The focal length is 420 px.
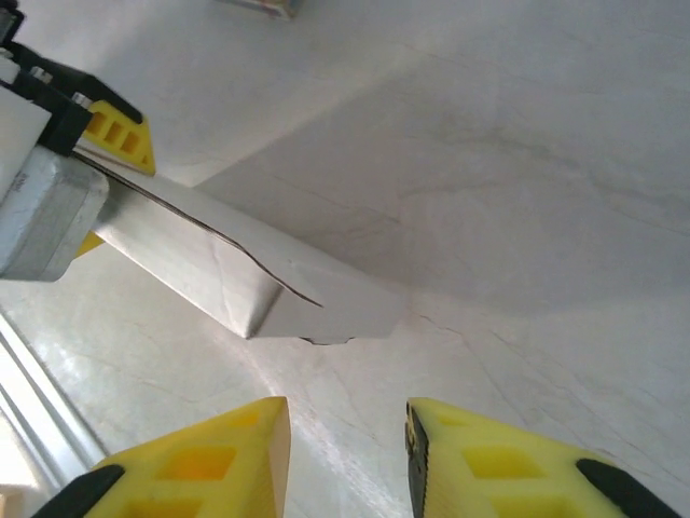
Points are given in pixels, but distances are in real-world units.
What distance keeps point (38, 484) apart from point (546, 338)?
1.348 ft

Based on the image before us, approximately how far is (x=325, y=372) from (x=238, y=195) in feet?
0.482

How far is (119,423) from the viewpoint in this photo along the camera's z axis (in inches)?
13.10

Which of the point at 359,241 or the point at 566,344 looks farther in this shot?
the point at 359,241

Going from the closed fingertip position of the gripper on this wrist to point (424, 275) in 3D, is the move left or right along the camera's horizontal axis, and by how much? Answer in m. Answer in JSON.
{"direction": "right", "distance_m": 0.052}

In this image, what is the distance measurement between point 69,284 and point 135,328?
86 millimetres

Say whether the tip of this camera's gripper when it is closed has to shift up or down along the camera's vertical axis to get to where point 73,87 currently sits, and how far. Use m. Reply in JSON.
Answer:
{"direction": "up", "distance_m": 0.107}

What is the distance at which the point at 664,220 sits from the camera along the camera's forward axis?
230 millimetres

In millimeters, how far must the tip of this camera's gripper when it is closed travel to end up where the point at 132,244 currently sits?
105

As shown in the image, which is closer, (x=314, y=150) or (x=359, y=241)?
(x=359, y=241)

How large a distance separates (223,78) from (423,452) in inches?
13.47

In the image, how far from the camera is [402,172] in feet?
0.928

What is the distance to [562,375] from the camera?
0.237 meters

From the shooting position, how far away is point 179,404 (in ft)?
1.041

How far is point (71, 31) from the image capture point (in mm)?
413

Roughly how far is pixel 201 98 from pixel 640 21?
309mm

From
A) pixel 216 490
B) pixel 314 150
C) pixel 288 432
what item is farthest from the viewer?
pixel 314 150

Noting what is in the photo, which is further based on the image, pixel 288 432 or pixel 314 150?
pixel 314 150

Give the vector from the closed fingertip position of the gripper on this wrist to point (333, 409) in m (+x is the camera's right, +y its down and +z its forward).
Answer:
(-0.006, 0.063, 0.185)

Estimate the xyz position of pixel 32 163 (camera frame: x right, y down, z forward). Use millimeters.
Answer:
(-87, -27, 118)

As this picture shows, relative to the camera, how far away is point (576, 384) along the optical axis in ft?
0.767

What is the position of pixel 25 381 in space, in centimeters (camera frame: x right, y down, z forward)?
(-27.9, 10.7, 37.1)

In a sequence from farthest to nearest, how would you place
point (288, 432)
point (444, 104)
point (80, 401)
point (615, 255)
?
point (80, 401)
point (444, 104)
point (615, 255)
point (288, 432)

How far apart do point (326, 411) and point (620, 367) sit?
174mm

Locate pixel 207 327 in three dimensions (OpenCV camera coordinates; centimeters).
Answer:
(-9.9, 5.0, 31.7)

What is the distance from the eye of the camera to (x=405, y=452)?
0.259 metres

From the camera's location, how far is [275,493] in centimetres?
7.9
